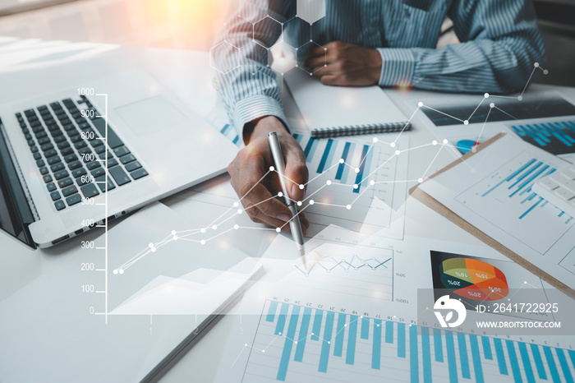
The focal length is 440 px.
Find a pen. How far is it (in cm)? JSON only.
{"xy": [284, 191], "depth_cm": 47.5}
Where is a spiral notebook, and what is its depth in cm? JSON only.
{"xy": [343, 108], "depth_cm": 65.2}
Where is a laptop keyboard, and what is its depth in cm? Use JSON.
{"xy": [76, 152], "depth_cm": 52.7}
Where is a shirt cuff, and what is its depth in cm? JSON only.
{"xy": [256, 111], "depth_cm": 59.6}
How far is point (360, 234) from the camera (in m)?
0.474
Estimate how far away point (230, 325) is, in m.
0.400
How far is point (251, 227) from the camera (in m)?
0.482
